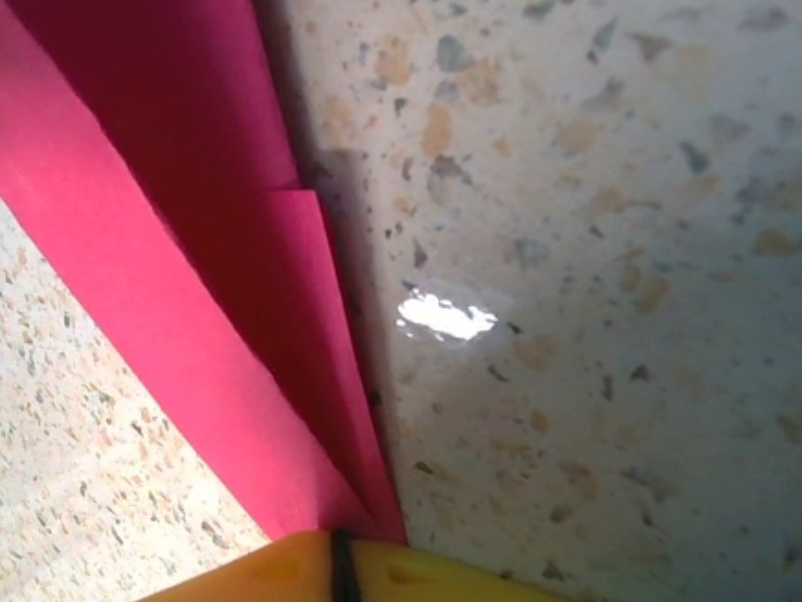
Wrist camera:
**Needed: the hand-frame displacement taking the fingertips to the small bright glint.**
0.9 centimeters right / 4.0 centimeters up / 0.7 centimeters back

